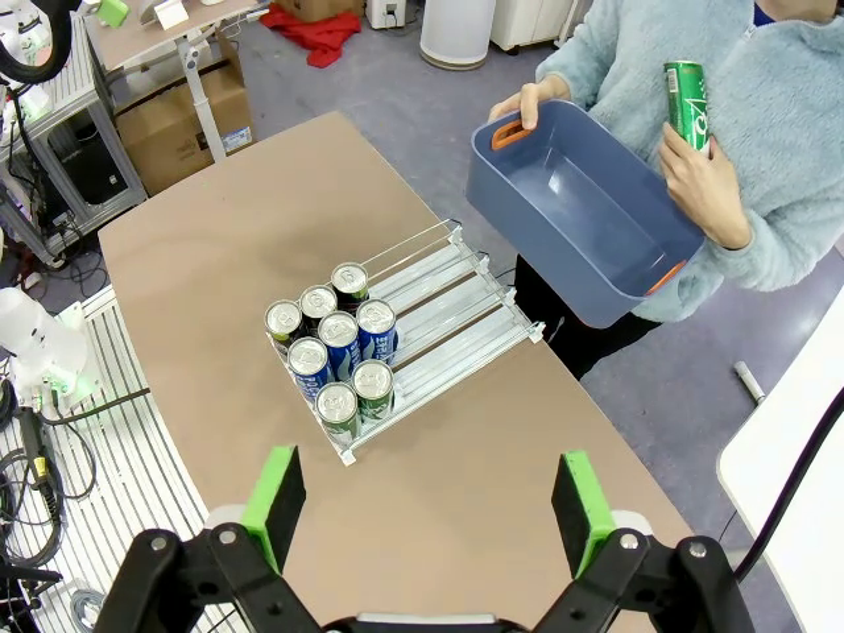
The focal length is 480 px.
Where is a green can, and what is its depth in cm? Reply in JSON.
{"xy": [373, 375], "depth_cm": 58.4}
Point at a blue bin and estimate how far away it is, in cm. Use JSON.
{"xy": [590, 216], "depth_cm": 65.6}
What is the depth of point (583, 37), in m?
0.659
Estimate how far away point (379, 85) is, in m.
2.307
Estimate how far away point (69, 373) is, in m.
0.773
